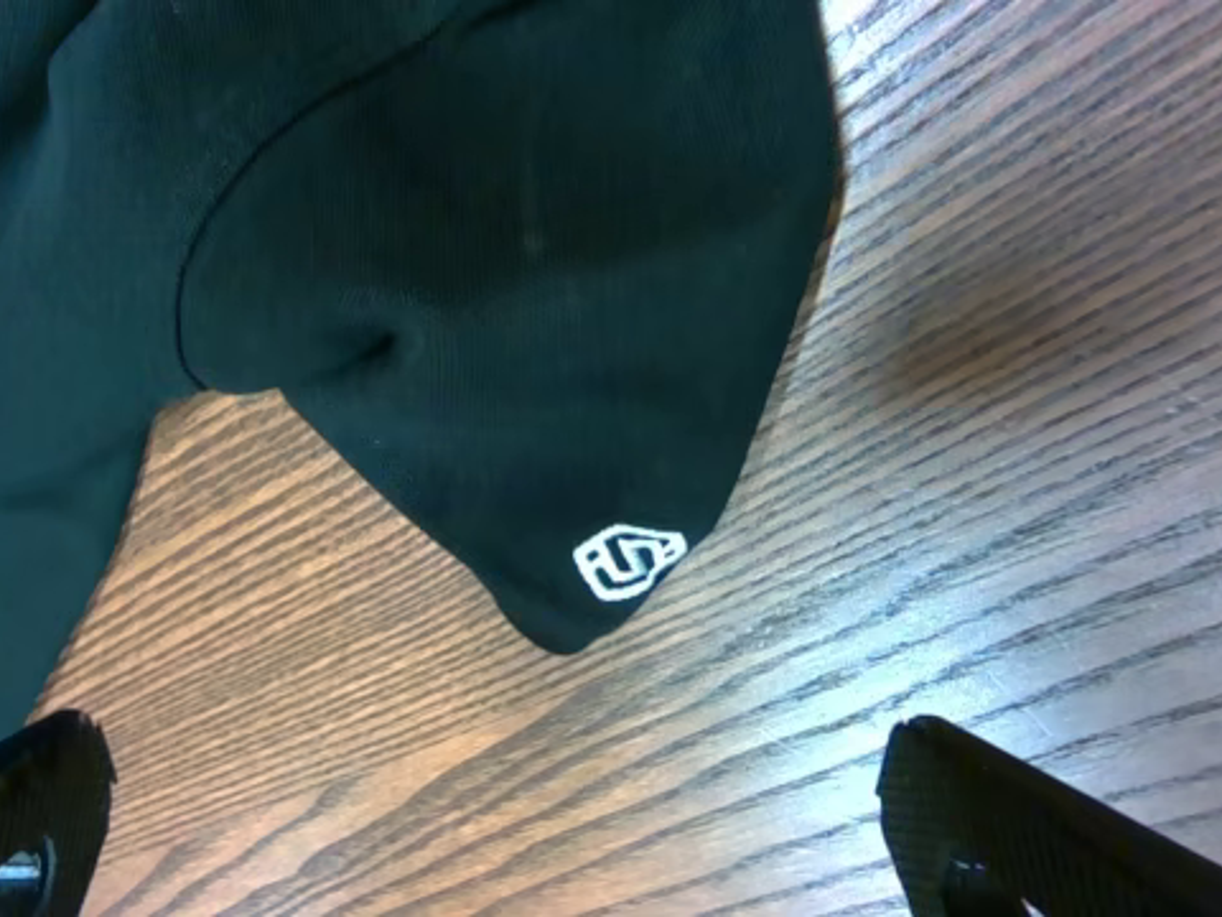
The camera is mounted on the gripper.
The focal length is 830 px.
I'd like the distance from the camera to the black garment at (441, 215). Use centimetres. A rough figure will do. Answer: The depth is 13 centimetres.
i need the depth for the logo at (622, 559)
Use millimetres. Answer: Somewhere near 135 millimetres.
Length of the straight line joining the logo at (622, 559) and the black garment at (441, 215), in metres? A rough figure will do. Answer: The distance is about 0.06 metres.
